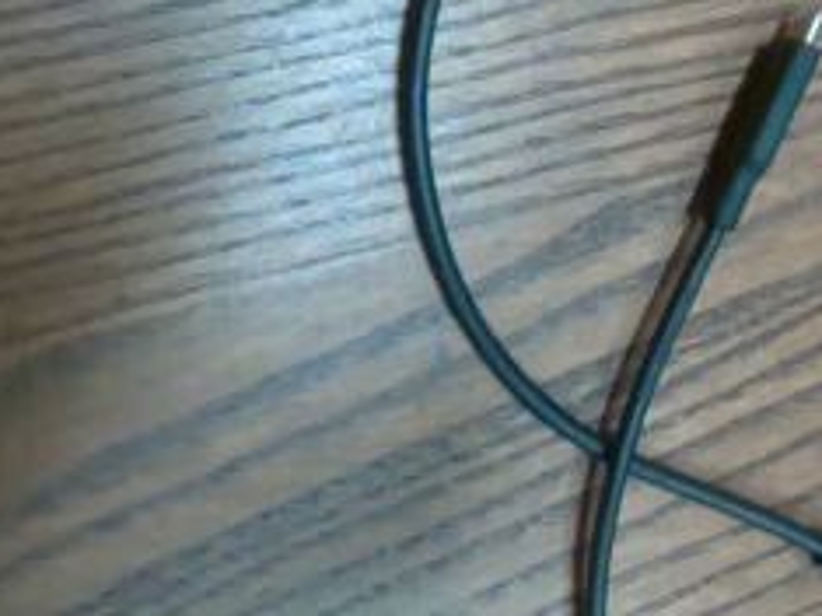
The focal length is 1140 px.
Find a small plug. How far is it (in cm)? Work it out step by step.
Position in the image: (785, 64)
Edges: (709, 226), (804, 23)
Apparent size = √((804 − 709)² + (226 − 23)²) = 224 px
True size ≈ 4.1 cm
Distance from the camera = focal length × true size ÷ apparent size = 1140 × 4.1 ÷ 224 = 20.9 cm
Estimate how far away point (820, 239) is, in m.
0.213
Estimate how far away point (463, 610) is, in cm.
20.5
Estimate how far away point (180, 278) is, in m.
0.186
